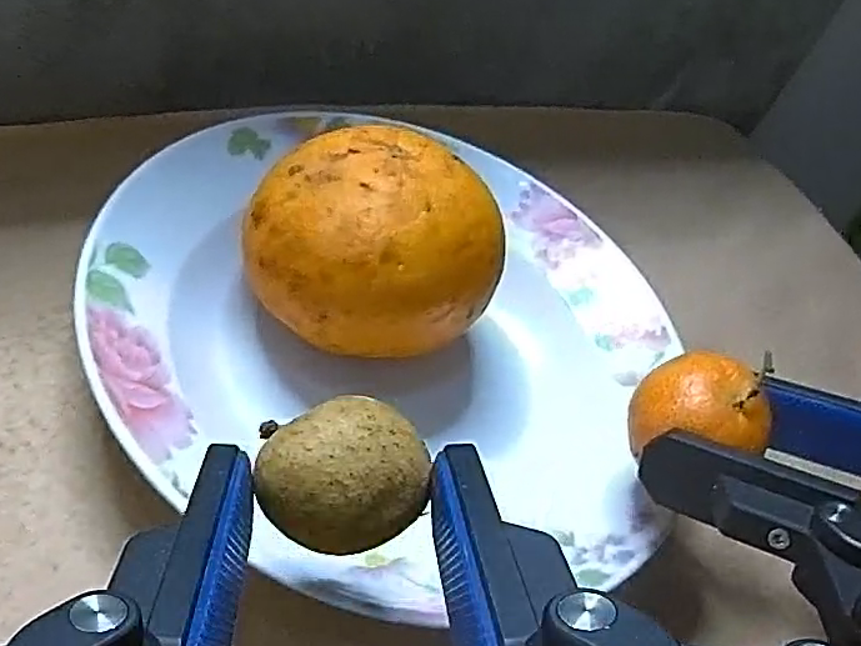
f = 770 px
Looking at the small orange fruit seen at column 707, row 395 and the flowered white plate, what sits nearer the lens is the small orange fruit.
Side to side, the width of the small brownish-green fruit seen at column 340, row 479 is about 27 mm.
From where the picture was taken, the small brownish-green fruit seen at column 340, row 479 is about 113 mm away.
